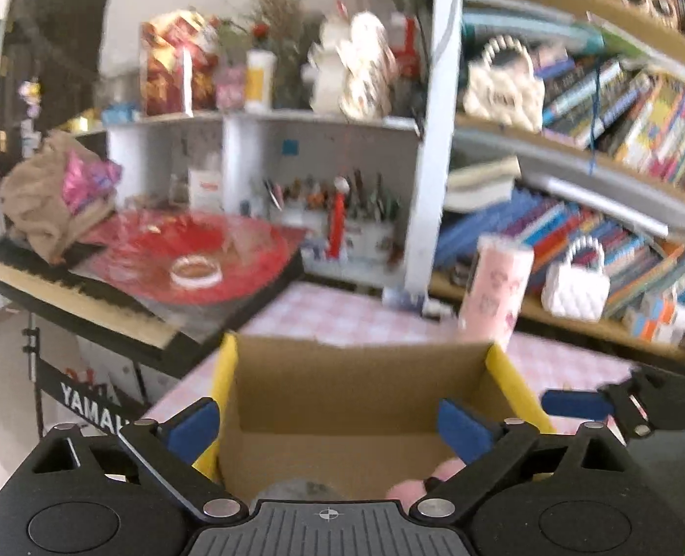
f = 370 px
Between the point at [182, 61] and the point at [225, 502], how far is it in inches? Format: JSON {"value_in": 31.6}
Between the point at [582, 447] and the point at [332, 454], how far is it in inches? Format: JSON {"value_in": 11.4}
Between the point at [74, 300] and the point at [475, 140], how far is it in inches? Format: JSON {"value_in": 31.9}
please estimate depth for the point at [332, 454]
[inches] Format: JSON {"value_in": 12.6}
